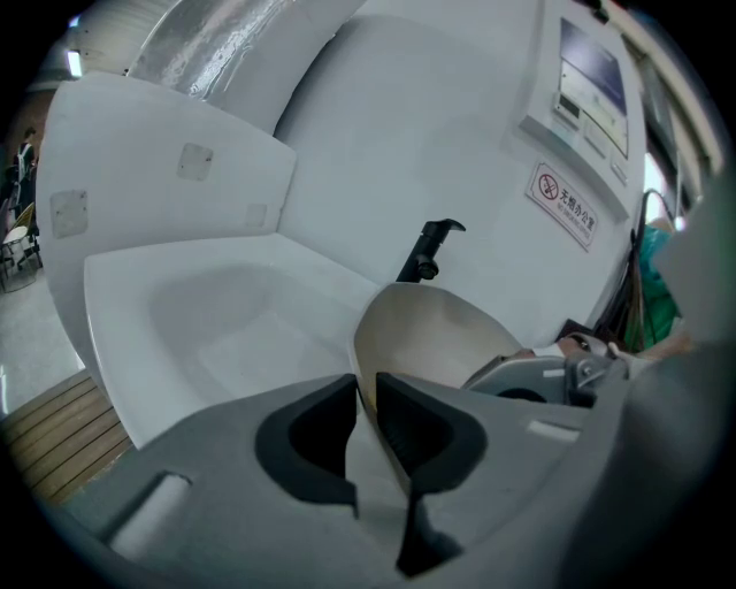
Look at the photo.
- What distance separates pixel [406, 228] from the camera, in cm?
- About 37.4 cm
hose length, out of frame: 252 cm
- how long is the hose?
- 252 cm
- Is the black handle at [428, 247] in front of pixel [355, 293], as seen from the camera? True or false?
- True
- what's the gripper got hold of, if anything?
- It seems to be gripping the edge of a pale, curved, scoop-like object.
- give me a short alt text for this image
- Fisheye wrist view of a gripper in front of a white basin and a white wall with a sign on it.
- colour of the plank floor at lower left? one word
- Brown
